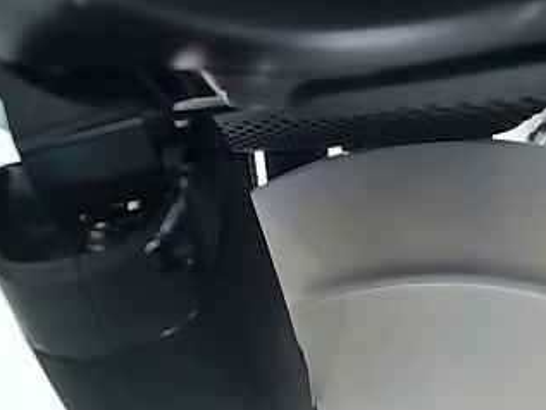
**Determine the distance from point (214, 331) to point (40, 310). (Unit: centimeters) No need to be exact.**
Around 2 centimeters.

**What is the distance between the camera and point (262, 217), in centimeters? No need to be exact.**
Roughly 11 centimeters from the viewpoint.

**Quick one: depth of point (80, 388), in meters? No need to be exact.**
Roughly 0.06 meters.

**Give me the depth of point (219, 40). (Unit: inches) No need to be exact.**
Looks like 2 inches.

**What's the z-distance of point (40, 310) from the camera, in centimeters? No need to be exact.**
6 centimeters from the camera.

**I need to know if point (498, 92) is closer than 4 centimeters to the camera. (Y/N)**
N

